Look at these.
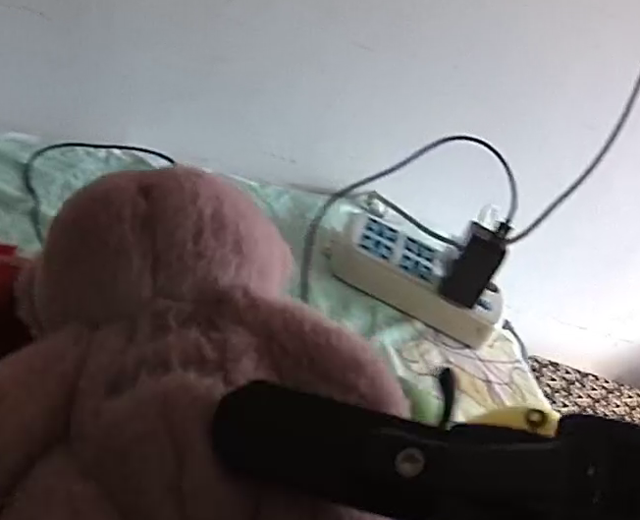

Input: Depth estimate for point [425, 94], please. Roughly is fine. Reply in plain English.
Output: 74 cm from the camera.
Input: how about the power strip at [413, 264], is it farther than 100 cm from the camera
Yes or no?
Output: No
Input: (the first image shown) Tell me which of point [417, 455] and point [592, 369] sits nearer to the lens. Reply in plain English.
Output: That's point [417, 455].
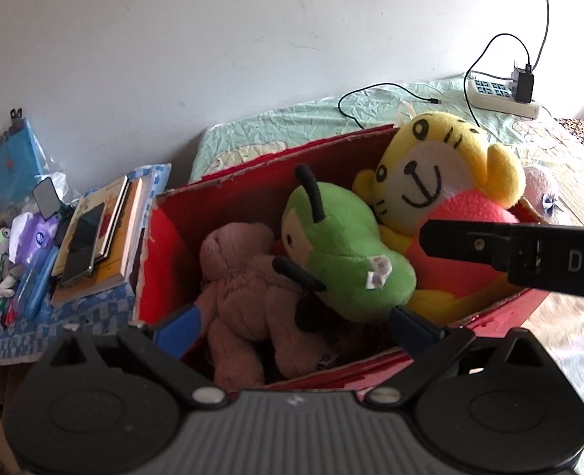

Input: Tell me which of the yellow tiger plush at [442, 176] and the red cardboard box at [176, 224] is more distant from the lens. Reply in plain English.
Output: Looks like the red cardboard box.
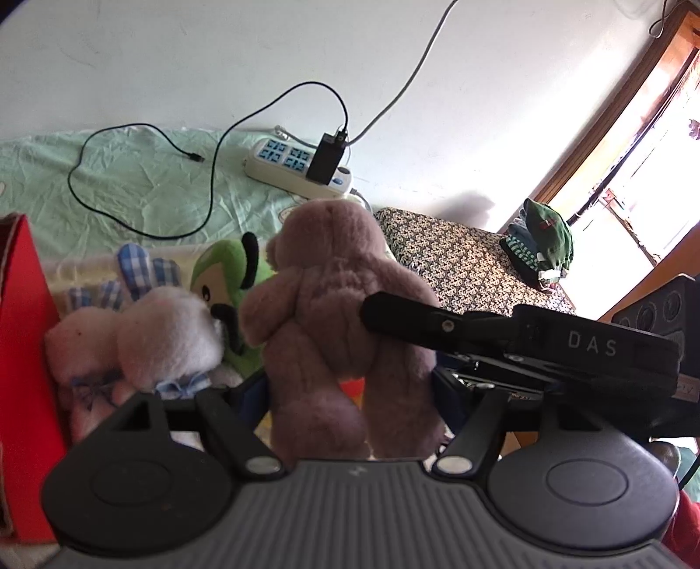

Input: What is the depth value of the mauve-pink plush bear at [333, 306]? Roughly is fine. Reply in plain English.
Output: It's 12 cm away.
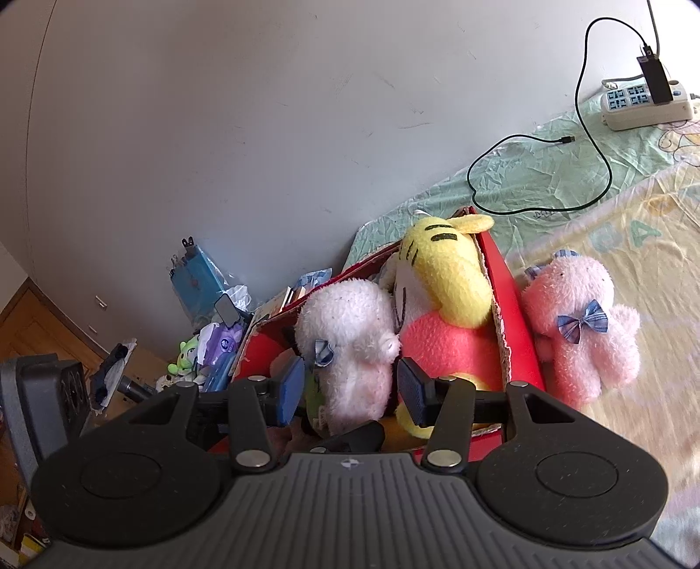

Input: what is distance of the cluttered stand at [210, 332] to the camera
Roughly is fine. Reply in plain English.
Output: Looks like 83 cm.
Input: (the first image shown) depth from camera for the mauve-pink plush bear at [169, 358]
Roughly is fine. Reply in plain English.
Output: It's roughly 12 cm from the lens.
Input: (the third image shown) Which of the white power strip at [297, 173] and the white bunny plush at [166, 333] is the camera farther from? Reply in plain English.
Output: The white power strip.
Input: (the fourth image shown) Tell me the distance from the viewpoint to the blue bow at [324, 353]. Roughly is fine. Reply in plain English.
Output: Close to 21 cm.
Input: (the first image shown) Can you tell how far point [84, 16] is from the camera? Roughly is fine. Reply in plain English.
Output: Around 60 cm.
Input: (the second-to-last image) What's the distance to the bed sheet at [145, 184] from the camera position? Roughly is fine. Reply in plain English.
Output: It's roughly 34 cm from the lens.
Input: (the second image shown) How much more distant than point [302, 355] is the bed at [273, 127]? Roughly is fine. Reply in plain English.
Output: Roughly 36 cm.
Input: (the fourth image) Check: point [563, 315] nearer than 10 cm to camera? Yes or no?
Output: No
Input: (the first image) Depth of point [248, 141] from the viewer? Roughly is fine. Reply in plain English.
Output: Looks like 71 cm.
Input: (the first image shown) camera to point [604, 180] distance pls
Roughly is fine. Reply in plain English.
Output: About 86 cm.
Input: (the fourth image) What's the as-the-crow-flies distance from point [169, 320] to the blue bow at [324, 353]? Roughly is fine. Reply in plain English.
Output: Estimated: 130 cm.
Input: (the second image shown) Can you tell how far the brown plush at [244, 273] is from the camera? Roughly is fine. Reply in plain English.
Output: 22 cm.
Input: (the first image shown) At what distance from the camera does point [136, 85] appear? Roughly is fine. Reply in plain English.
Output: 65 cm, roughly.
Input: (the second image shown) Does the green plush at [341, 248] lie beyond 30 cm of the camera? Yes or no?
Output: No
